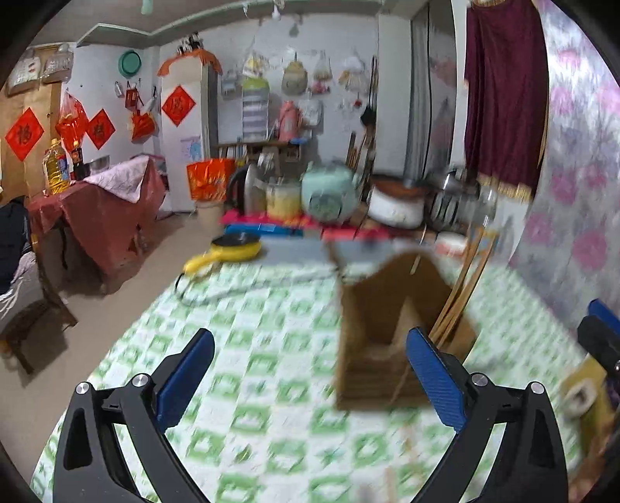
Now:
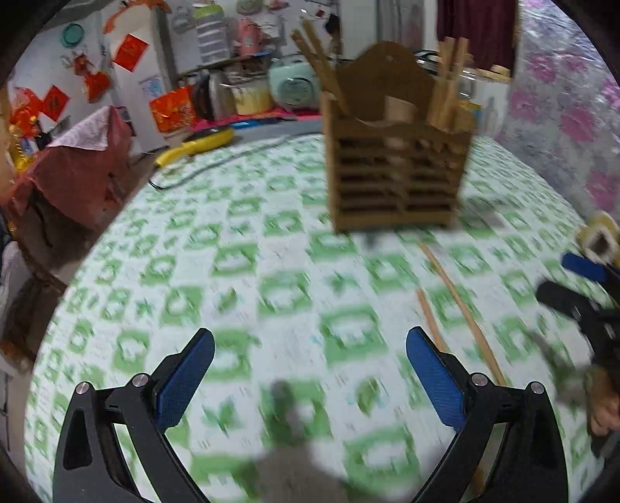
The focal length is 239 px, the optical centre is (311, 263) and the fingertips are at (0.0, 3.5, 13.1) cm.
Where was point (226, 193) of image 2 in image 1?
[247, 340]
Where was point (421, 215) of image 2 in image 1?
[414, 399]
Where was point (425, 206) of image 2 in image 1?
[419, 390]
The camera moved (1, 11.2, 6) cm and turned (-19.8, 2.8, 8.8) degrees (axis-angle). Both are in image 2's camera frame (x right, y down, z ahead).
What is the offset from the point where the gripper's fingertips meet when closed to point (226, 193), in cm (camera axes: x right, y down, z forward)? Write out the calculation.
In image 1: (247, 340)
Lens distortion: too large to triangulate
Estimated depth: about 32.1 cm
Right of the camera: about -12.3 cm
Down from the camera: about -10.2 cm
From the fingertips = (right, down, depth) - fingertips = (-12.3, -10.2, 32.1) - (0.0, 3.5, 13.1) = (-12.3, -13.7, 19.0) cm
Between the fingers? no
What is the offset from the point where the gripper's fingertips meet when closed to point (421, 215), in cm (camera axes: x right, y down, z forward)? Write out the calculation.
In image 1: (414, 399)
Lens distortion: too large to triangulate
Estimated depth: about 22.9 cm
Right of the camera: about 11.6 cm
Down from the camera: about -5.1 cm
From the fingertips = (right, down, depth) - fingertips = (11.6, -5.1, 22.9) - (0.0, 3.5, 13.1) = (11.6, -8.6, 9.8) cm
Between the fingers? no
